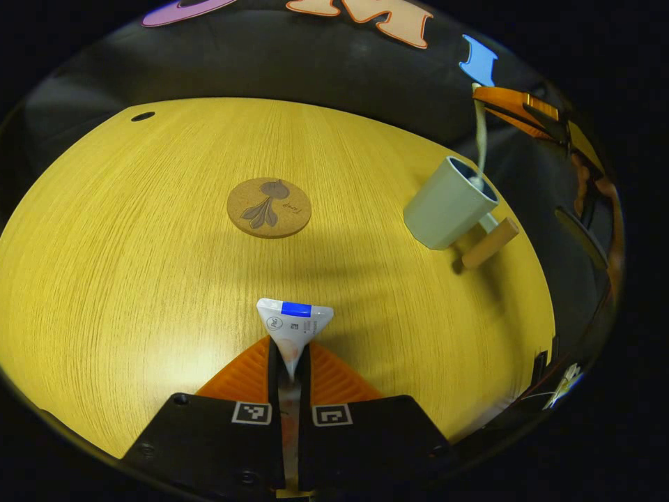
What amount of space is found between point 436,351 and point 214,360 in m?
0.190

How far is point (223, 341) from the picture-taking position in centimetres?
12.4

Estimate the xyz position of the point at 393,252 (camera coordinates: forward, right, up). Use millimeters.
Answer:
(228, 62, -2)

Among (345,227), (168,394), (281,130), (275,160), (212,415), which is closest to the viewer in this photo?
(212,415)

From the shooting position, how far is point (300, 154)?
0.279 m

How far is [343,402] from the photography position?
2.98 inches

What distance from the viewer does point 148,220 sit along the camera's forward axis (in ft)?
0.486

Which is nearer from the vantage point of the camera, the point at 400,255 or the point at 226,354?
the point at 226,354

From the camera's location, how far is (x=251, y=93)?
374mm

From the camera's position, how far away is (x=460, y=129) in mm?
471

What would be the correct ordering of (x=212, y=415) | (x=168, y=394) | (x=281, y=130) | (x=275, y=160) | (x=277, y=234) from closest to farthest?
(x=212, y=415) < (x=168, y=394) < (x=277, y=234) < (x=275, y=160) < (x=281, y=130)

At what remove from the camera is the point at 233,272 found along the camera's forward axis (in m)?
0.154

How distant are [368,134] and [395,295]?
1.228ft

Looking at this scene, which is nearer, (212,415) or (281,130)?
(212,415)

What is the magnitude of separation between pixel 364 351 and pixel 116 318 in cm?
19.3

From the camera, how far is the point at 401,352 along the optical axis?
0.542 feet

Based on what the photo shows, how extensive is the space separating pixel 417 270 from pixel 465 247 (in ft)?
0.395

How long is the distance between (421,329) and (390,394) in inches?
2.91

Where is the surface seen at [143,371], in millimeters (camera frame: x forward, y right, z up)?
(86, -122, -95)

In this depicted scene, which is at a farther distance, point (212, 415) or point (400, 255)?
point (400, 255)

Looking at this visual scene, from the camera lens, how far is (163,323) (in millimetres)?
112

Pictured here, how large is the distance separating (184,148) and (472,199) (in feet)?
1.130

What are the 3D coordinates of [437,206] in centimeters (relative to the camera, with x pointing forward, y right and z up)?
(21.0, 10.8, 5.1)
